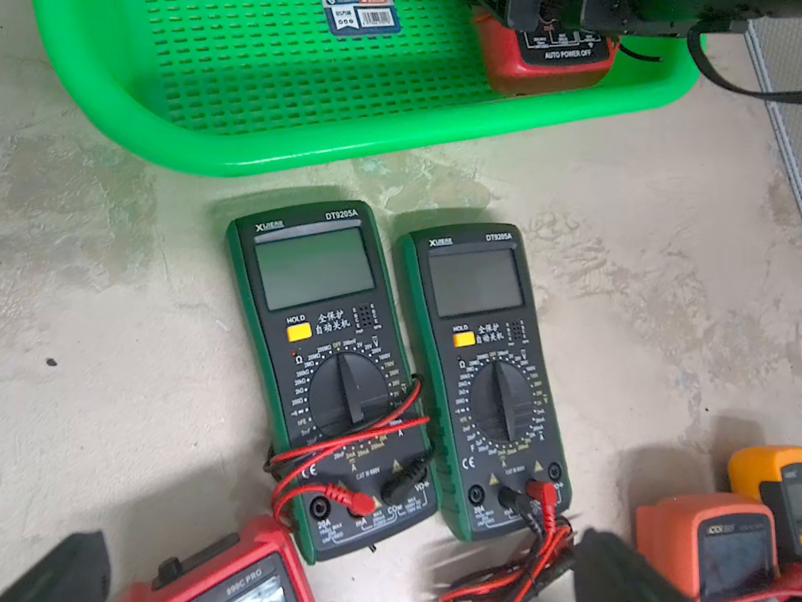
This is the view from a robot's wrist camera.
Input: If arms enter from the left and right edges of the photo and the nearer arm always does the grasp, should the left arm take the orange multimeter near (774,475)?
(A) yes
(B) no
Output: (B)
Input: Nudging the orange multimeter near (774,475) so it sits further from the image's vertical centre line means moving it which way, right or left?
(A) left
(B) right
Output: (B)
